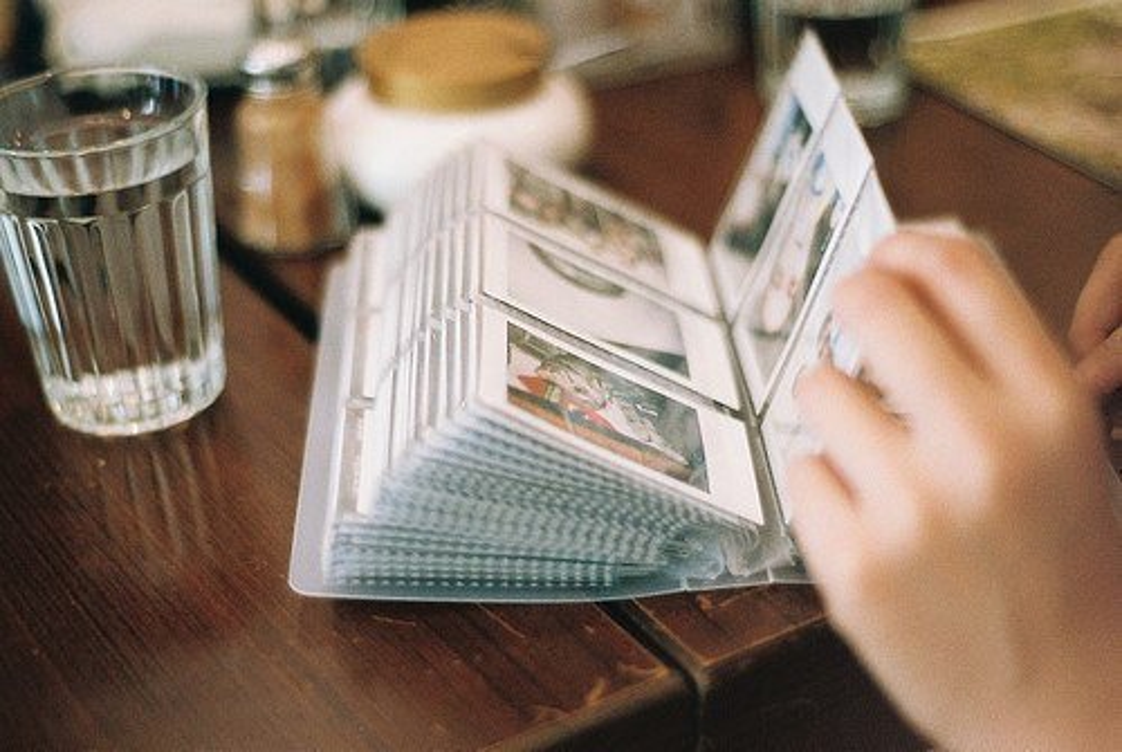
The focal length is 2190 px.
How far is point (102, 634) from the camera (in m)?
0.706
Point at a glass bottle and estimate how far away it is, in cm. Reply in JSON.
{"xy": [286, 156], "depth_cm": 93.9}
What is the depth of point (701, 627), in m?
0.696
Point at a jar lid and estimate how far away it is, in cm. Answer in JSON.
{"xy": [454, 59], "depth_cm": 95.1}
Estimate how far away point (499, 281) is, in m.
0.757
